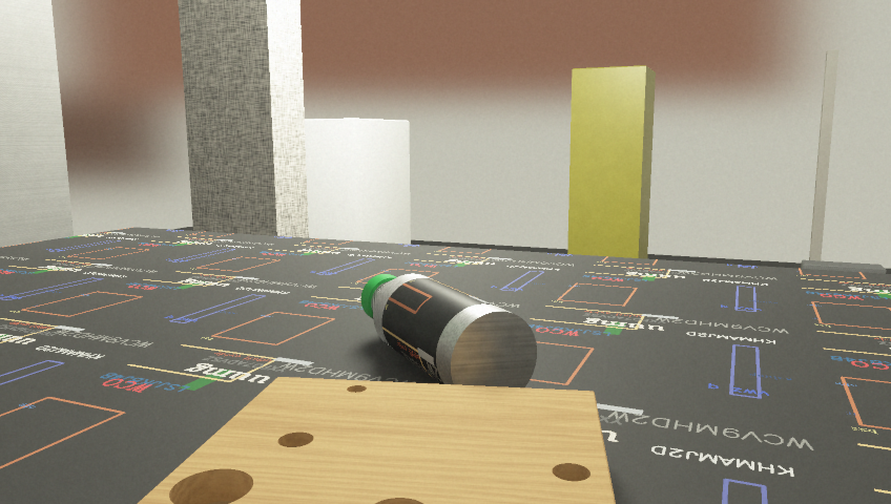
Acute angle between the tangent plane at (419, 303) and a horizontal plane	41°
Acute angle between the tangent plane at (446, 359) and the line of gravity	4°
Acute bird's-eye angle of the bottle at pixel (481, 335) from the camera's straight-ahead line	26°
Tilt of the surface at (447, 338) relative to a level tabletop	63°
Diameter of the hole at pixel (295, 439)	0.012 m
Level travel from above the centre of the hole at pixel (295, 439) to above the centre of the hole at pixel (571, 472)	0.090 m
